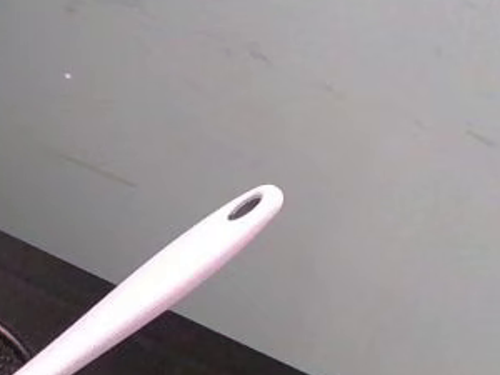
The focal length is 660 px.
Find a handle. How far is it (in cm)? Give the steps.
Position in the image: (197, 252)
Edges: (80, 318), (105, 350)
Size in pixels = √((105 − 80)² + (350 − 318)²) = 41 px
True size ≈ 1.1 cm
Depth = focal length × true size ÷ size in pixels = 660 × 1.1 ÷ 41 = 17.7 cm
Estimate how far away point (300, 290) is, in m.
0.741
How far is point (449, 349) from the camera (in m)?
0.713
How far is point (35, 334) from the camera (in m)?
0.376
